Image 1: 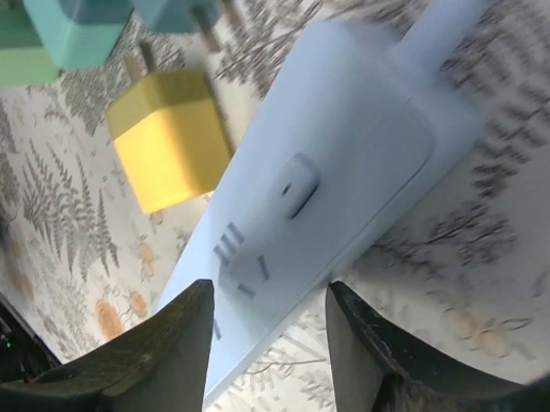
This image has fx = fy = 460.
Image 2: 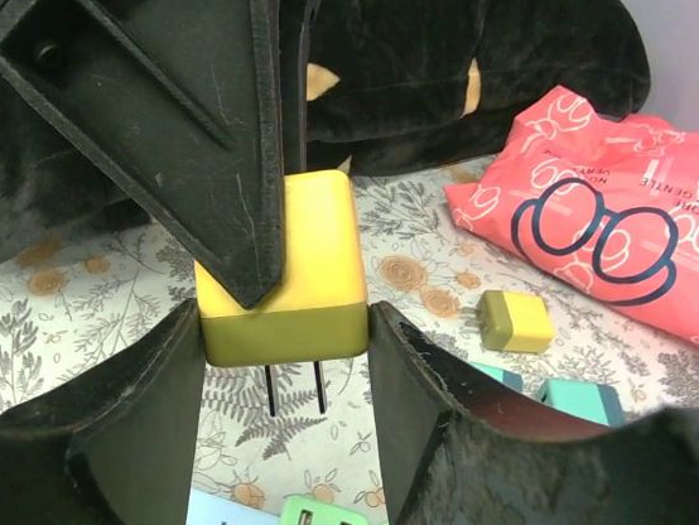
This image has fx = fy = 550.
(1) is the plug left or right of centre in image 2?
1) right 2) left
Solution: 1
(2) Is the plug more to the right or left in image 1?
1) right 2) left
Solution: 2
